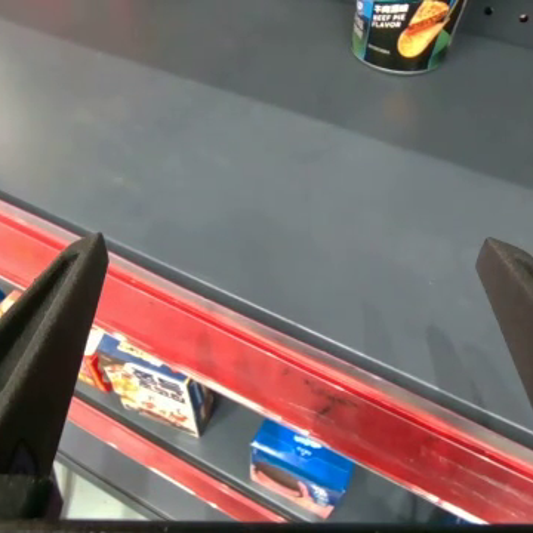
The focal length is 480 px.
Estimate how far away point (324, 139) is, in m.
0.30
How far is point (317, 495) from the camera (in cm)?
46.8
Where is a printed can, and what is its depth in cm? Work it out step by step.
Position in the image: (403, 28)
Opposite edges: (353, 37), (452, 37)
Size in pixels = 452 - 353 = 99 px
Physical size ≈ 6.9 cm
Distance from the camera = focal length × physical size / size in pixels = 480 × 6.9 / 99 = 33.5 cm
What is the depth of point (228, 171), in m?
0.28
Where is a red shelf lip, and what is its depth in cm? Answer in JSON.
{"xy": [465, 468], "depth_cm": 20.2}
